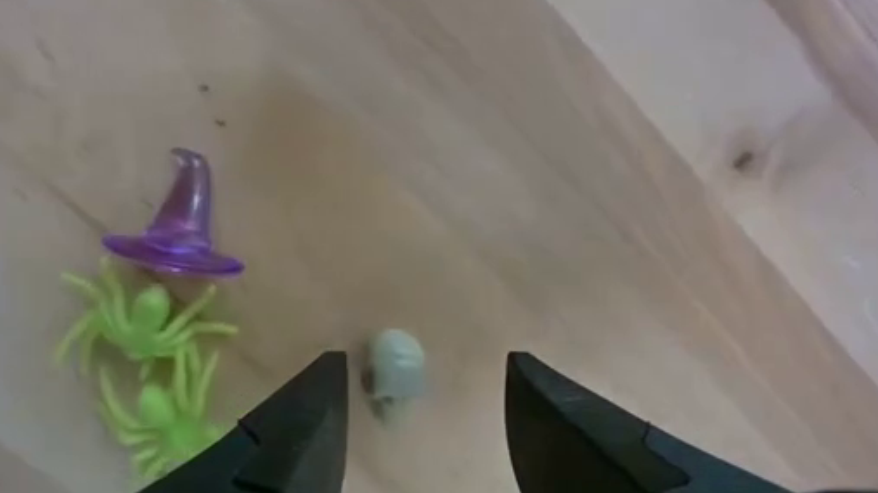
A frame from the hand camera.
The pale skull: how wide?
About 1.3 cm, judging by the image.
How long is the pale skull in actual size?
Maybe 1.8 cm.
